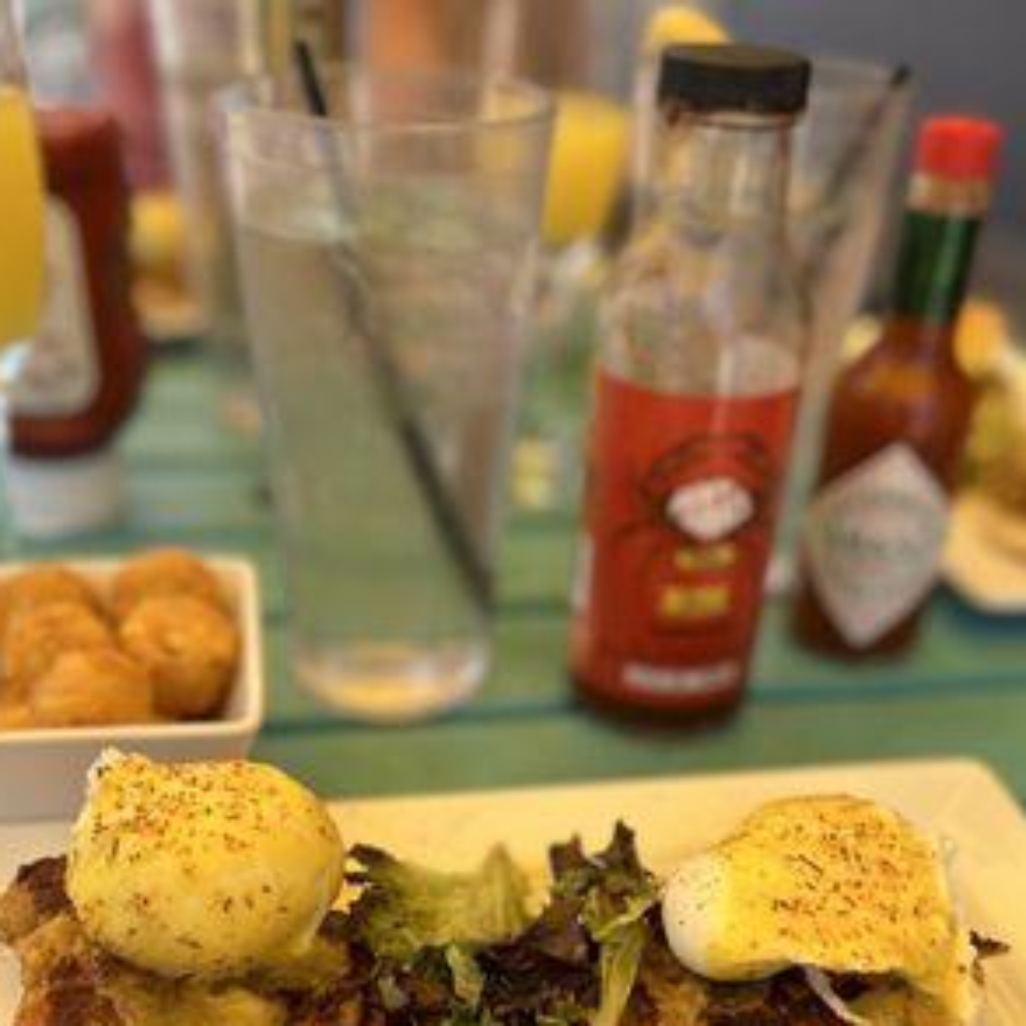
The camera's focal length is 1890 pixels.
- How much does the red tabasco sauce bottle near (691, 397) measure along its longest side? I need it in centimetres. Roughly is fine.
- 18 centimetres
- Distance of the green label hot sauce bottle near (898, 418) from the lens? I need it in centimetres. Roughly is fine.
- 54 centimetres
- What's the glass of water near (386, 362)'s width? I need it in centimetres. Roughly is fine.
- 7 centimetres
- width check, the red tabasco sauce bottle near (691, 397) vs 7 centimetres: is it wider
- no
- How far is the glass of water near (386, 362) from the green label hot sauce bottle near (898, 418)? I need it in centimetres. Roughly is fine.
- 15 centimetres
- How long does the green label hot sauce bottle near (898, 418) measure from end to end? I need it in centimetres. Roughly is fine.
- 16 centimetres
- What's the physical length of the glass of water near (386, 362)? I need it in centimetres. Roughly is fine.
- 17 centimetres
